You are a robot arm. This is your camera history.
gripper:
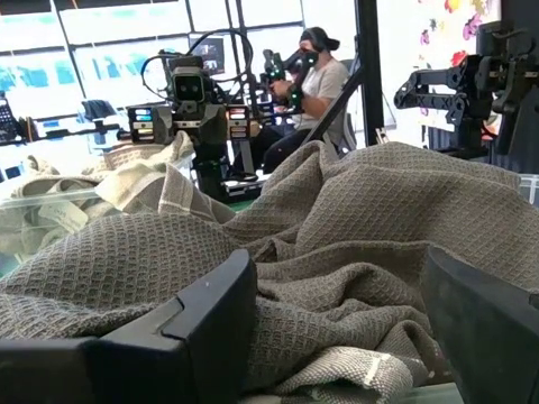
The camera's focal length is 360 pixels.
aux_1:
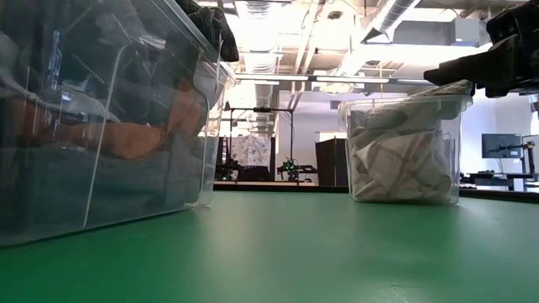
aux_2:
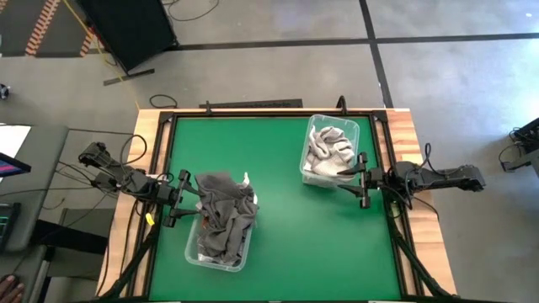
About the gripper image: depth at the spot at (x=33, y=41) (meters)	3.92
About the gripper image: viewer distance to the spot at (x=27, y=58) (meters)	3.94
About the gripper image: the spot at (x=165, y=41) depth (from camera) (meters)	4.00
